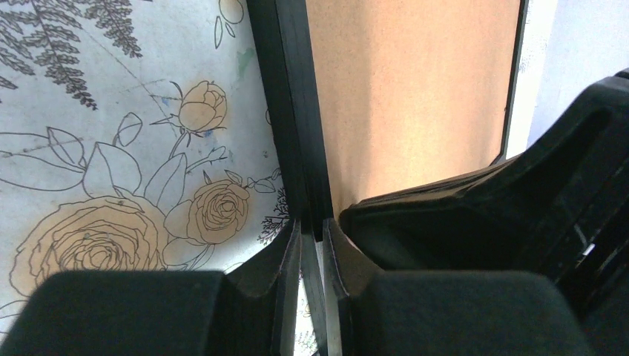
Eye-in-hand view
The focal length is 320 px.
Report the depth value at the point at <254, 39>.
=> The point at <254, 39> sits about 11.8cm away.
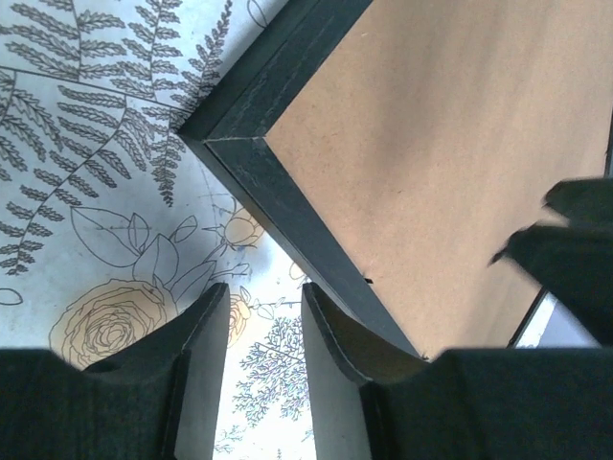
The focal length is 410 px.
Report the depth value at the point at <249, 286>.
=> The point at <249, 286> sits about 15.9cm away.
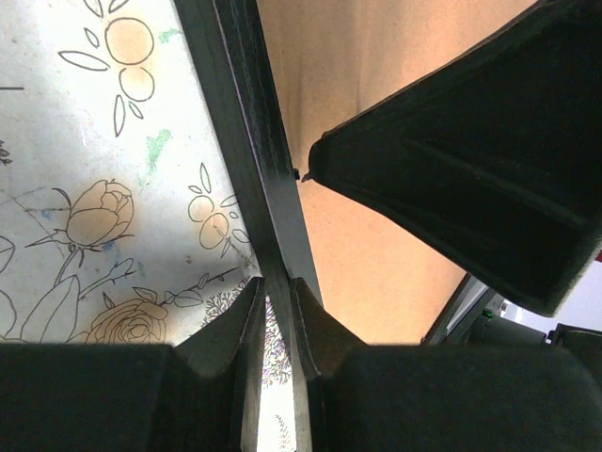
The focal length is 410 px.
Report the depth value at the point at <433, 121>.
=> The point at <433, 121> sits about 10.5cm away.
